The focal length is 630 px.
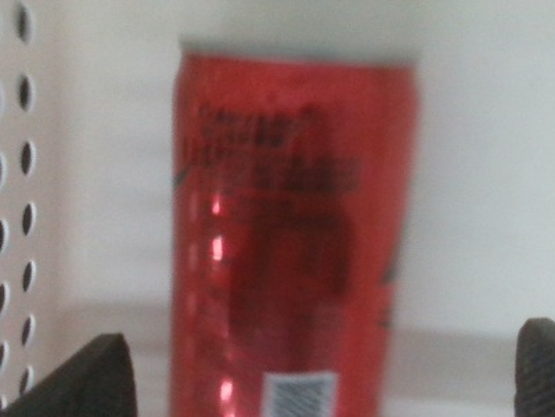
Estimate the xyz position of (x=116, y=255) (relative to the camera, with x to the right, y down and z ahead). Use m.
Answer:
(-0.047, 0.014, 0.188)

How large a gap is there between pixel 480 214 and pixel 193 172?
0.276 ft

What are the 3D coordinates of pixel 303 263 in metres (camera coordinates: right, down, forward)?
(0.007, 0.014, 0.161)

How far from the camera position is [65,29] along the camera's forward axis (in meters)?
0.169

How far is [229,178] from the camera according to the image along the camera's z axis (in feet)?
0.517

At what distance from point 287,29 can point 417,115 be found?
4.3 cm

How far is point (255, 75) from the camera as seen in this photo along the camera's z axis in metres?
0.153

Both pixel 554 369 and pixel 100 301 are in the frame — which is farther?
pixel 100 301

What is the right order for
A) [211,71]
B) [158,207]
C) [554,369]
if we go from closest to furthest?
[554,369], [211,71], [158,207]

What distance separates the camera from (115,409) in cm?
10.9

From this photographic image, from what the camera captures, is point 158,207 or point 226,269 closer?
point 226,269

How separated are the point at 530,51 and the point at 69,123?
0.420 ft

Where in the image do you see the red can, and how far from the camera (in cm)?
(294, 250), 16.0 cm

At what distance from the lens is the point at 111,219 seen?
0.608 feet

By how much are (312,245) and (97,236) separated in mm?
66

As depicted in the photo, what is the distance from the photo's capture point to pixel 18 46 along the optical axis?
6.09 inches

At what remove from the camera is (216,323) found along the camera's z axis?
166mm

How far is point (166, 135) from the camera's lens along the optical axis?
0.585 ft
